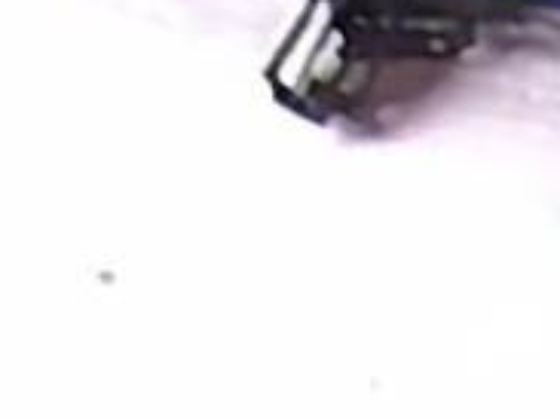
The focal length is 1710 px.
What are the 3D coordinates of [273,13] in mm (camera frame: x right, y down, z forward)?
(-2, -64, 567)

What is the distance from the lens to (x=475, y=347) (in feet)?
1.639

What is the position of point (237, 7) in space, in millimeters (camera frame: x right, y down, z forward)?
(-14, -67, 569)

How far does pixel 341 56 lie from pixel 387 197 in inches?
2.12

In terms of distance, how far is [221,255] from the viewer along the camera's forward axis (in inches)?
19.88

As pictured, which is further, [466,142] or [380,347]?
[466,142]

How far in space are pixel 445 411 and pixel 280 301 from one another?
5.6 cm

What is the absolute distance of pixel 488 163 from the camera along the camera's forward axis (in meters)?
0.544

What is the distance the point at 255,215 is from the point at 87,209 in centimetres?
5.1

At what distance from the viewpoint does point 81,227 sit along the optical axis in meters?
0.513

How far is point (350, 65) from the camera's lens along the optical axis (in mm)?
547

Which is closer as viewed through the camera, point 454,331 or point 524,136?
point 454,331

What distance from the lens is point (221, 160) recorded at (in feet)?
1.734

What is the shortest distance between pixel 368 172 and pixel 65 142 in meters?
0.094

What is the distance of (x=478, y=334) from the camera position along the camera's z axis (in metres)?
0.502

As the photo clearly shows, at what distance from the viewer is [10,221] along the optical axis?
516mm

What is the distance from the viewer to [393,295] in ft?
1.656

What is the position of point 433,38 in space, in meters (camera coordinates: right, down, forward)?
(0.049, -0.055, 0.562)

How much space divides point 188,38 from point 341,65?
53 millimetres

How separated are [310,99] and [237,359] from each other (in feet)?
0.309

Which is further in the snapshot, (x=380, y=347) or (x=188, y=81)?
(x=188, y=81)
